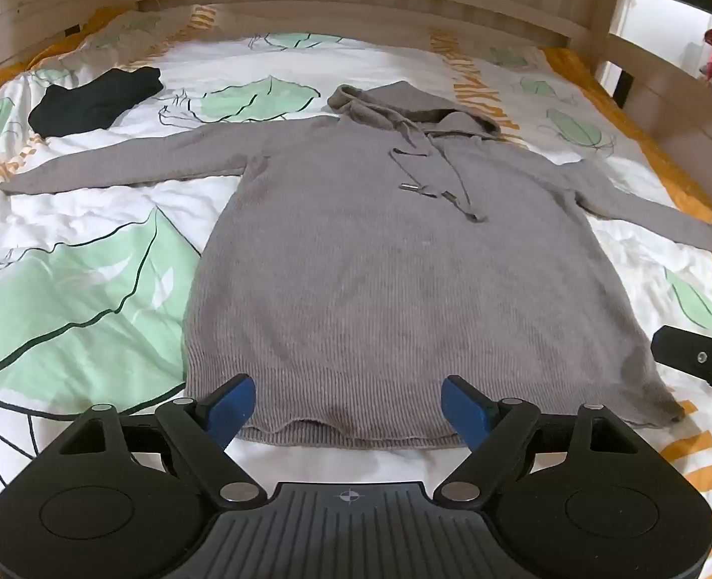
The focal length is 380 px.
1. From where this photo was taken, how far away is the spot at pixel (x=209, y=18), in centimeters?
The spot at pixel (x=209, y=18) sits about 101.3 centimeters away.
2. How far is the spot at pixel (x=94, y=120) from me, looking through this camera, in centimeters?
Close to 50.2 centimeters.
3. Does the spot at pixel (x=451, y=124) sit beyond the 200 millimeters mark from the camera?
Yep.
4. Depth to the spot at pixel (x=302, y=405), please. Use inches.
Maybe 9.2 inches.
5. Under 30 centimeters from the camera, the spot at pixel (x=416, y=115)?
Nope.
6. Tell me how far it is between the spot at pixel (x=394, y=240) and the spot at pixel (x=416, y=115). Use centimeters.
30.2 centimeters
